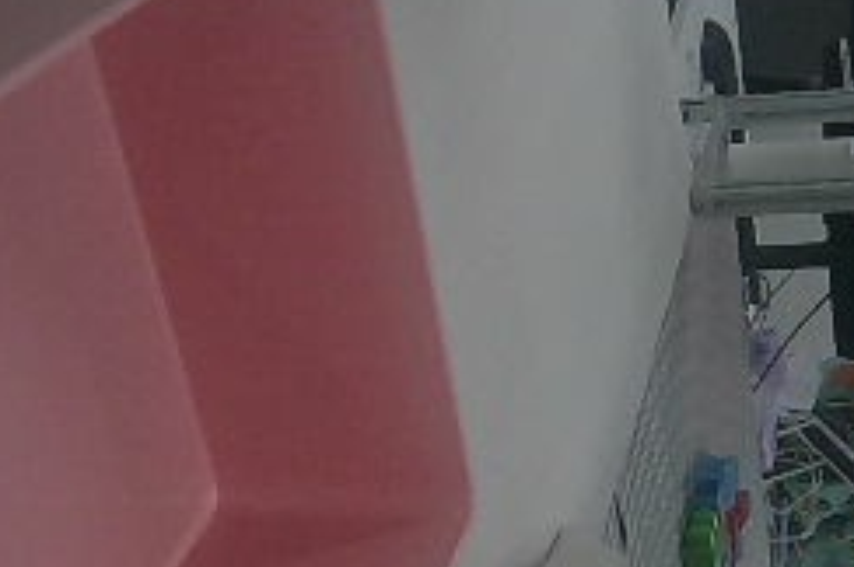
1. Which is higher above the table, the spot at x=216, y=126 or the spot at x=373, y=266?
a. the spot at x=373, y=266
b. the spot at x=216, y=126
a. the spot at x=373, y=266
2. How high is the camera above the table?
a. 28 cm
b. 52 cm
a. 28 cm
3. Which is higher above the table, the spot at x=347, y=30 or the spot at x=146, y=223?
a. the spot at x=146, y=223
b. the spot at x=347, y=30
b. the spot at x=347, y=30
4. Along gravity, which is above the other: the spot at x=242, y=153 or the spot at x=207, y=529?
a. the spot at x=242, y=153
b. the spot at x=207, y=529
a. the spot at x=242, y=153
